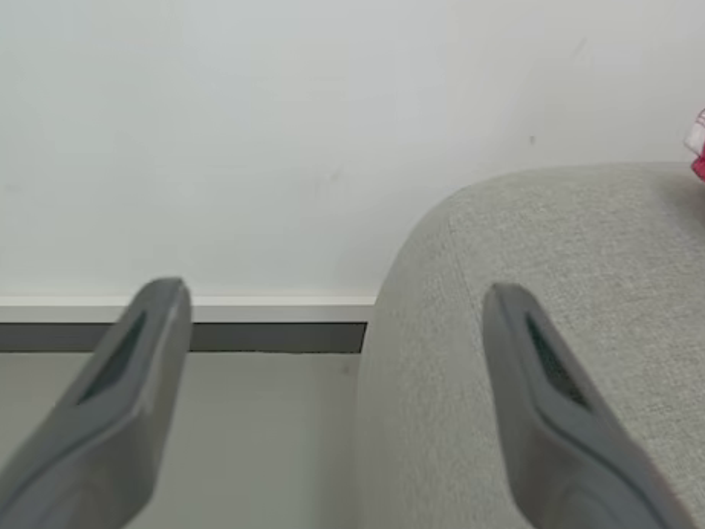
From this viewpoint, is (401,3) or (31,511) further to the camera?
(401,3)

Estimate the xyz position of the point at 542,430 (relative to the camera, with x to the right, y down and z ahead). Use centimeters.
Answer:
(2.1, 1.8, 8.2)

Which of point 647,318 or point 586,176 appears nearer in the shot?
point 647,318

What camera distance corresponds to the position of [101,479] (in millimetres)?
82

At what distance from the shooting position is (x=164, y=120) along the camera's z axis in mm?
659

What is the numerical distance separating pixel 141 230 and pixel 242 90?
0.17 meters

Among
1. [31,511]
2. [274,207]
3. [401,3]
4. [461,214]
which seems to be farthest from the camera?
[274,207]

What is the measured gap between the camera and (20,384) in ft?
2.47

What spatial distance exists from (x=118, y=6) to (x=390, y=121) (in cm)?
24.9

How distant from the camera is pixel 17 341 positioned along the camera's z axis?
2.548 feet

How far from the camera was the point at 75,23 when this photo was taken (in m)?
0.61

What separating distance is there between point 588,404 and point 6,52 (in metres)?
0.65

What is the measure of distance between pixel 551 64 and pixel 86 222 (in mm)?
453

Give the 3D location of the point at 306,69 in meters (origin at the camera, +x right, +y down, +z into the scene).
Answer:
(-0.040, -0.169, 0.640)

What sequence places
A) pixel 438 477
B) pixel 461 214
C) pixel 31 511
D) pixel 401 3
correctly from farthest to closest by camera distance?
pixel 401 3 > pixel 461 214 > pixel 438 477 > pixel 31 511

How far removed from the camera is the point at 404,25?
62.4cm

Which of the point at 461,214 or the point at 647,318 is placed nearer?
the point at 647,318

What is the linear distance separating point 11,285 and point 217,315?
0.21 metres

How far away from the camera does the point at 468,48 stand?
63.7 centimetres

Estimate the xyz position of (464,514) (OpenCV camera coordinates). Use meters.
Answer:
(0.043, 0.096, 0.287)

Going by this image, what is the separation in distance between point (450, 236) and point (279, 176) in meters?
0.31

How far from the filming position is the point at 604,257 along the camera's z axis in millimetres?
353

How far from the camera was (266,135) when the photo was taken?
67.2 cm
